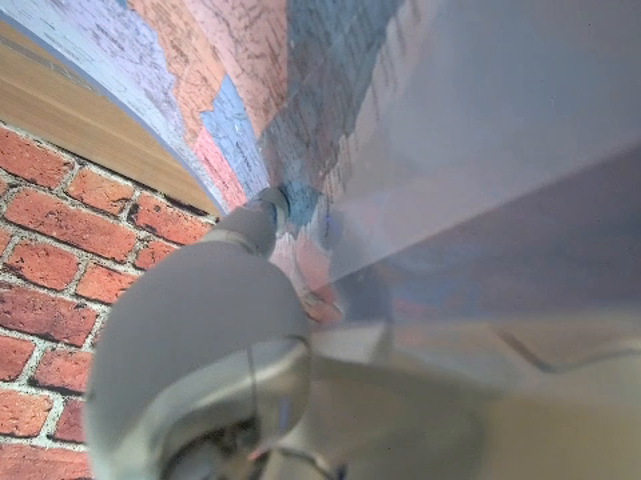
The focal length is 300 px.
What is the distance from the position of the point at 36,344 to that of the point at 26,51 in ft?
1.312

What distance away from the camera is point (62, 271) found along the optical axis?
1.642ft

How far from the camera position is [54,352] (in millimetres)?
482

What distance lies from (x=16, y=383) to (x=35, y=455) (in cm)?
10.7

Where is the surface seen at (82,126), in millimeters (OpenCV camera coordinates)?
(-333, -146, 424)

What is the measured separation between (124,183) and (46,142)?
12.4cm

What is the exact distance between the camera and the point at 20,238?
483 millimetres

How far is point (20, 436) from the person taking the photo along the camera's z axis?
17.81 inches

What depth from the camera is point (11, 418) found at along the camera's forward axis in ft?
1.478

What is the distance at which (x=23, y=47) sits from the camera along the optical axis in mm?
300

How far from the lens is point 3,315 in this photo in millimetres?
461

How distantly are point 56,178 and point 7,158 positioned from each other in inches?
2.57

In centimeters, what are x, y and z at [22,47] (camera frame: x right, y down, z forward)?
(-29.3, -17.4, 30.1)

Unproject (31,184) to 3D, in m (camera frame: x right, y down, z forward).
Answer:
(-0.476, -0.083, 0.498)

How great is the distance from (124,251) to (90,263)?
5.3 cm

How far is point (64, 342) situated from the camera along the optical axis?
490mm

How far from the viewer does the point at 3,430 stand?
0.445 meters

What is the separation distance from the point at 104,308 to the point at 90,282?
0.049 m
